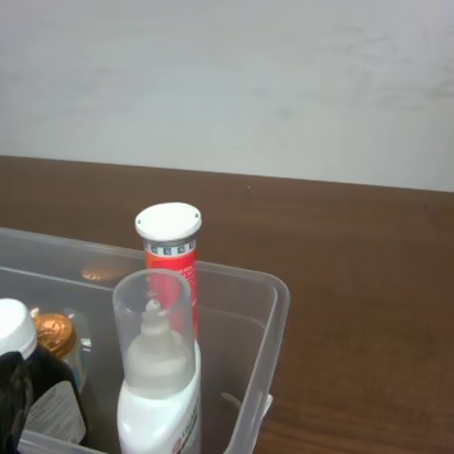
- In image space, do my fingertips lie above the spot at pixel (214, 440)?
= yes
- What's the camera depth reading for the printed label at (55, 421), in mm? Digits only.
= 224
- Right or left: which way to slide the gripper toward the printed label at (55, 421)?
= left
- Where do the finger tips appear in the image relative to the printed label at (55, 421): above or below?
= above
